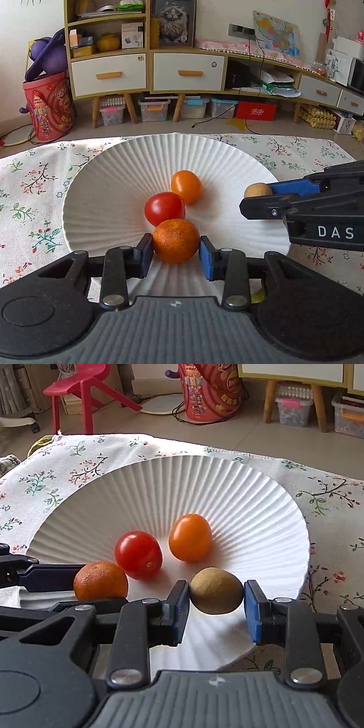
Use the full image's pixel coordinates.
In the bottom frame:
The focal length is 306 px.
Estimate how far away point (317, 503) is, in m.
0.273
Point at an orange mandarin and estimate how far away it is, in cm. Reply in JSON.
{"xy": [100, 581], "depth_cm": 17.3}
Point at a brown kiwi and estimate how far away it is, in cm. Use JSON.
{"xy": [216, 591], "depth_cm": 13.3}
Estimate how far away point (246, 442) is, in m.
1.038
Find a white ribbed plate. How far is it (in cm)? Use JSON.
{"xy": [251, 500], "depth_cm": 23.9}
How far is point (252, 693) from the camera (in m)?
0.052
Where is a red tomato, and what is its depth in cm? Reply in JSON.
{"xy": [137, 555], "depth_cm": 20.6}
